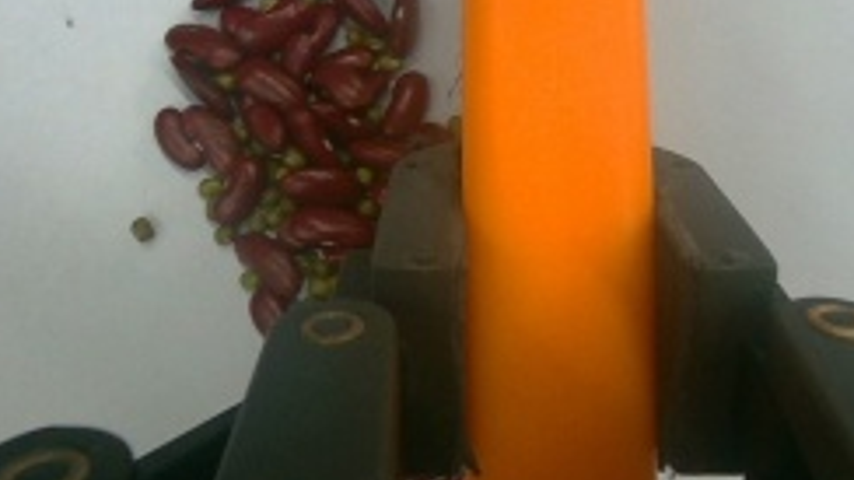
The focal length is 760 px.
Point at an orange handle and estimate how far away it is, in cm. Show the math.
Position in the image: (561, 376)
Edge pixels: (467, 217), (652, 217)
Span in pixels = 652 - 467 = 185 px
Real span ≈ 2.1 cm
Distance from the camera = focal length * real span / span in pixels = 760 * 2.1 / 185 = 8.6 cm
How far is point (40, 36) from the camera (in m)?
0.156
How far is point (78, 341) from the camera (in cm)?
14.7
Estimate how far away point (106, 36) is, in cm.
15.8
